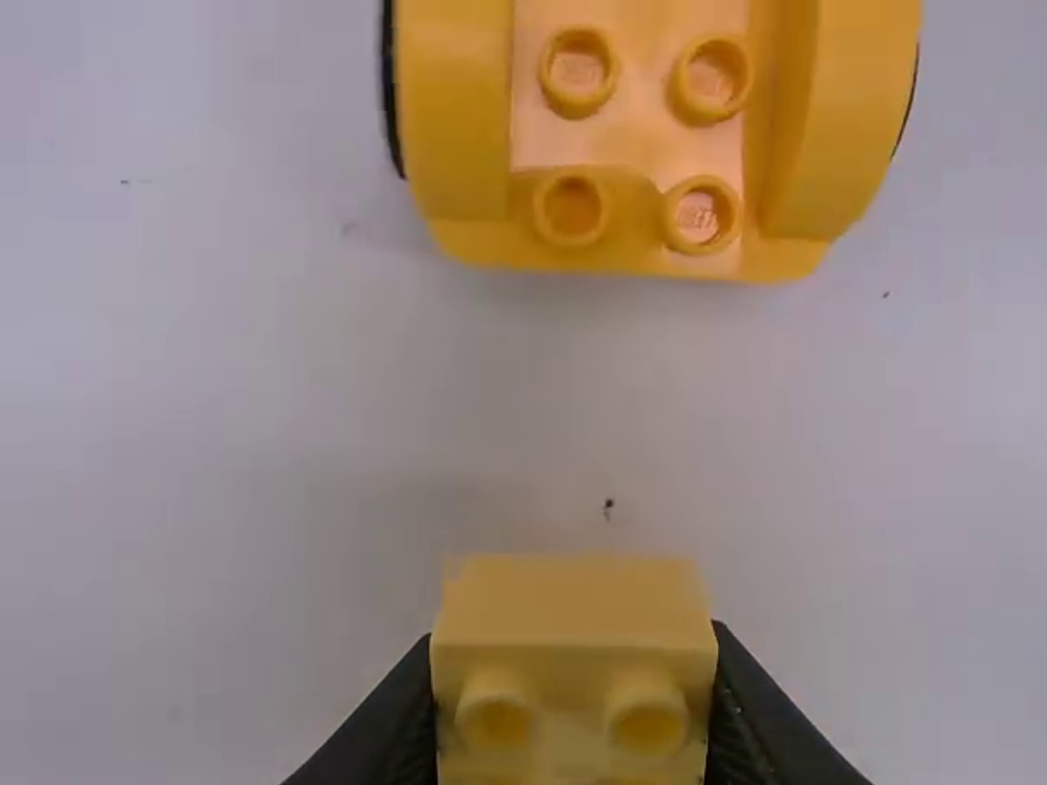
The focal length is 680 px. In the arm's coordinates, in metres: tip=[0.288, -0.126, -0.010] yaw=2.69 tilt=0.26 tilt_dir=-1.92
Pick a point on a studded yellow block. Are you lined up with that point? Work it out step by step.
Studded yellow block: pixel (571, 699)
Going straight down, the gripper lands at: (572, 666)
Gap right in the image ≈ 0.001 m
Gap up in the image ≈ 0.007 m, after correcting for the viewing angle (in raw pixels, the point is below the landing spot)
Image right, in the arm's axes = (cos(yaw), sin(yaw)) = (cos(2.69), sin(2.69)) = (-0.900, 0.436)
Image up, in the arm's axes = (-sin(yaw), cos(yaw)) = (-0.436, -0.900)
Move = gap right × image right + gap up × image up = 0.001 × (-0.900, 0.436) + 0.007 × (-0.436, -0.900) = (-0.004, -0.006) m
New position = tip + move = (0.288, -0.126) + (-0.004, -0.006) = (0.284, -0.132) m
Distance to move = √((-0.004)² + (-0.006)²) = 0.007 m
Lined up (within 0.02 m)? 0.007 < 0.02, so yes
